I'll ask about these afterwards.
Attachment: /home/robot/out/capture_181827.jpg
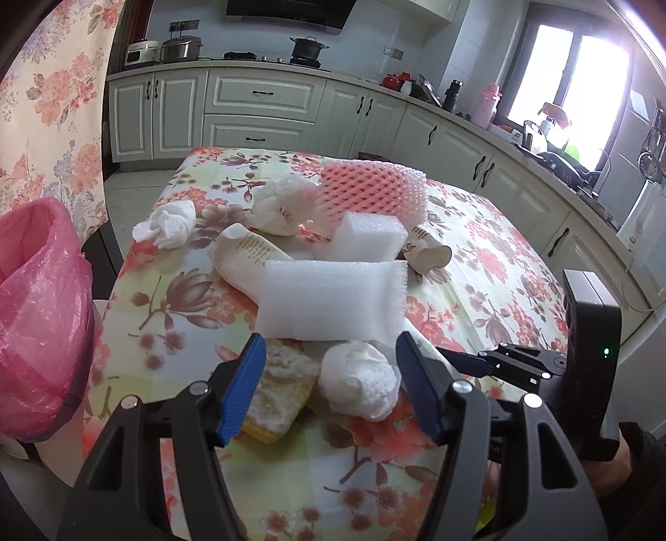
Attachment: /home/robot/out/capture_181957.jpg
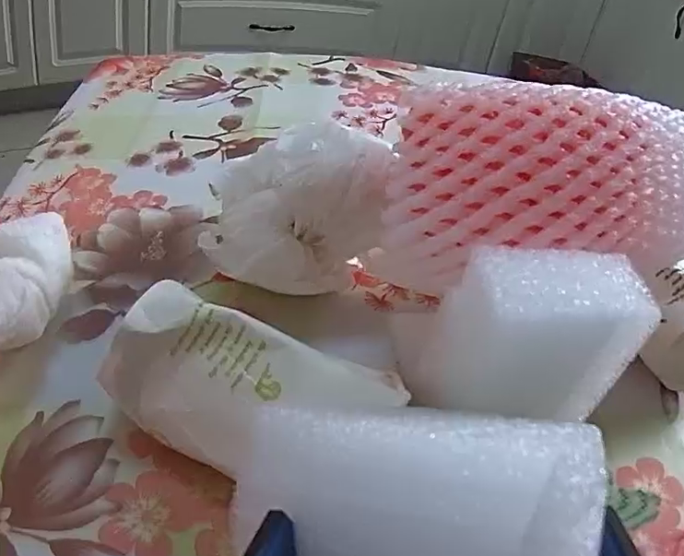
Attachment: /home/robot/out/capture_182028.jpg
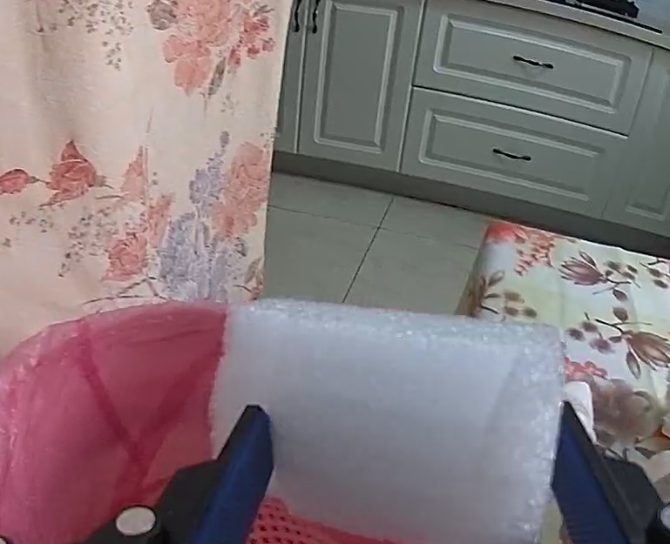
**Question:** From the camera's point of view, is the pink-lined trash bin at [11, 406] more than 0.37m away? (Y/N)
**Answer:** N

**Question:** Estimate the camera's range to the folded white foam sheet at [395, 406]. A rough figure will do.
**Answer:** 0.10m

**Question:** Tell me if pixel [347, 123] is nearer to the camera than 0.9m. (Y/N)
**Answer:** N

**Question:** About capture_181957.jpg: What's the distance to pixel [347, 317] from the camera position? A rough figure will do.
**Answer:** 0.24m

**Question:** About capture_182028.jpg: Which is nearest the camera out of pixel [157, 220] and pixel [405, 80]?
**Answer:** pixel [157, 220]

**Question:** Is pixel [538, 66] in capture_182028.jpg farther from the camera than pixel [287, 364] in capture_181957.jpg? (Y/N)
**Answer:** Y

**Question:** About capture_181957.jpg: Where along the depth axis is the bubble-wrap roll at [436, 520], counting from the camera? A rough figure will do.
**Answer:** 0.10m

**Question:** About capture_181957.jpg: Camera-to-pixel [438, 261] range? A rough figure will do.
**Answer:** 0.19m

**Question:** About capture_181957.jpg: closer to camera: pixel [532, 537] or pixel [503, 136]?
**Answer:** pixel [532, 537]

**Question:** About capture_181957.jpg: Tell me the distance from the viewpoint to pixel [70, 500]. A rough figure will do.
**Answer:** 0.17m

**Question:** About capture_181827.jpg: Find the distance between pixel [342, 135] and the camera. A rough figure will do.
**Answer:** 1.58m

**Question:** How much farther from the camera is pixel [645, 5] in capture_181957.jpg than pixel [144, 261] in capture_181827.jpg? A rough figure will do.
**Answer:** 1.07m

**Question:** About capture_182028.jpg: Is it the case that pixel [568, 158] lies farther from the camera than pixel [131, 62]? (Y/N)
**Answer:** Y

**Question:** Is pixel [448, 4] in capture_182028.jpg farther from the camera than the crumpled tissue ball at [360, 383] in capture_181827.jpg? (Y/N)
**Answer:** Y

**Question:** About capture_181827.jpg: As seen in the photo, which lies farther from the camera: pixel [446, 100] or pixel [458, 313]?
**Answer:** pixel [446, 100]

